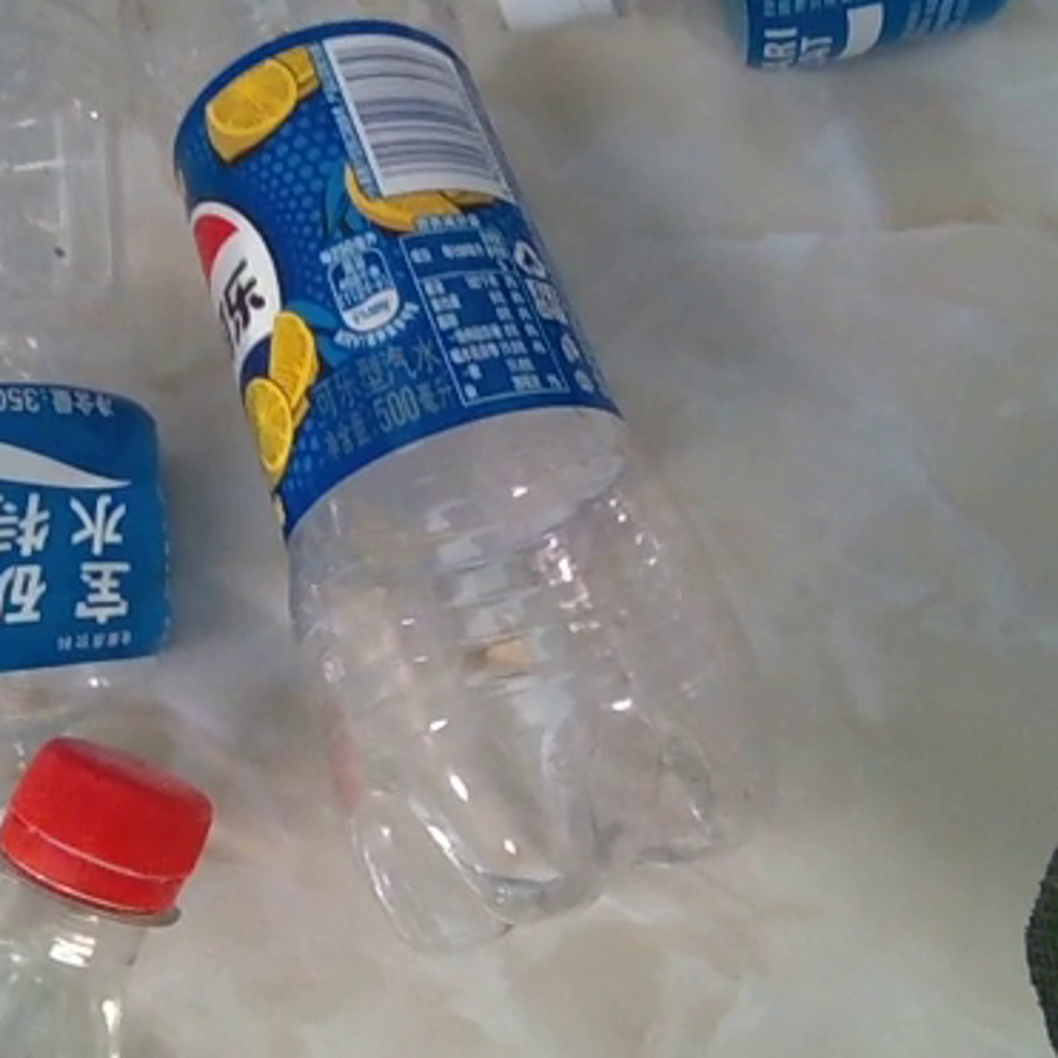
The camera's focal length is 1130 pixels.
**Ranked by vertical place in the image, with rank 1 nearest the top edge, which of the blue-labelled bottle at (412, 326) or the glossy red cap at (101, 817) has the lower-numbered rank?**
the blue-labelled bottle

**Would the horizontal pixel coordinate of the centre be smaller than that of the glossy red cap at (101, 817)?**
no

